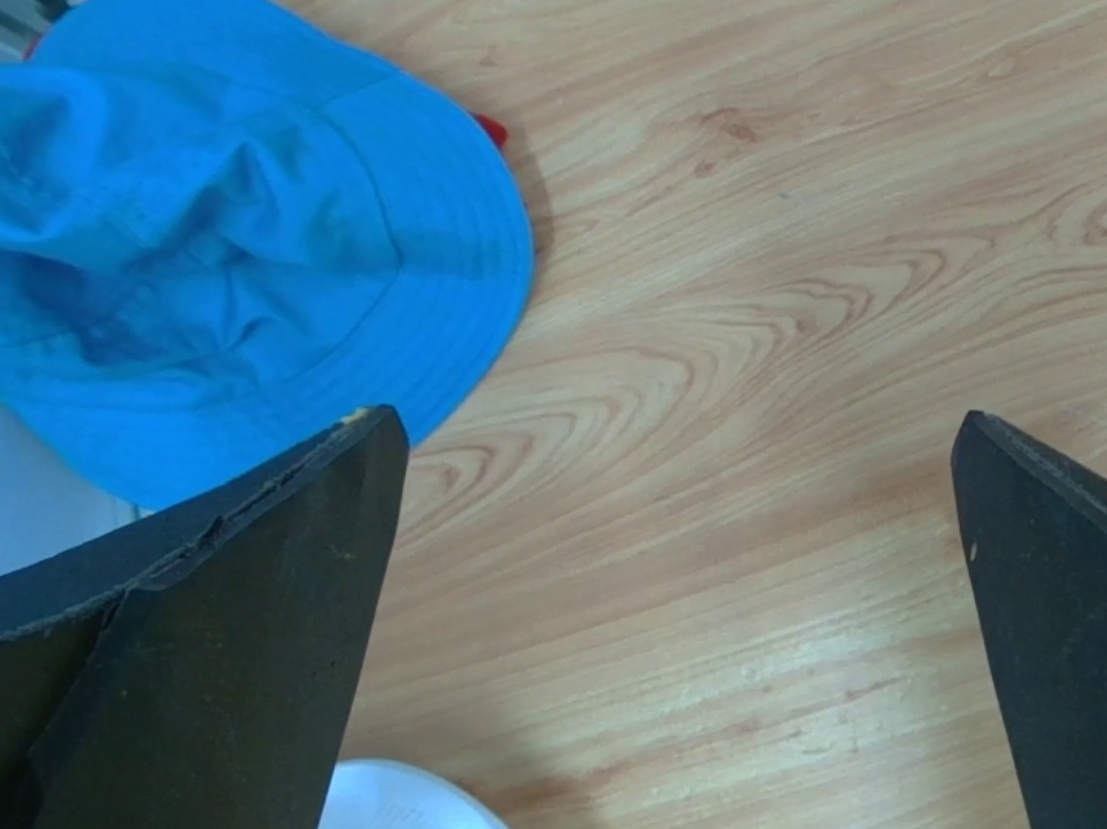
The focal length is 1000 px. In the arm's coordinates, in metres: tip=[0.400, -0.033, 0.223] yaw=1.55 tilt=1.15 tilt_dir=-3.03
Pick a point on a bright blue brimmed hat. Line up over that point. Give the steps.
Bright blue brimmed hat: pixel (172, 249)
Going straight down, the gripper lands at: (850, 521)
Gap right in the image ≈ -0.220 m
Gap up in the image ≈ 0.087 m
Image right, in the arm's axes = (cos(yaw), sin(yaw)) = (cos(1.55), sin(1.55)) = (0.021, 1.000)
Image up, in the arm's axes = (-sin(yaw), cos(yaw)) = (-1.000, 0.021)
Move = gap right * image right + gap up * image up = -0.220 * (0.021, 1.000) + 0.087 * (-1.000, 0.021) = (-0.092, -0.218) m
New position = tip + move = (0.400, -0.033) + (-0.092, -0.218) = (0.308, -0.251) m
Length of the move = sqrt((-0.092)^2 + (-0.218)^2) = 0.237 m
Lined up already (within 0.02 m)? 0.237 >= 0.02, so no
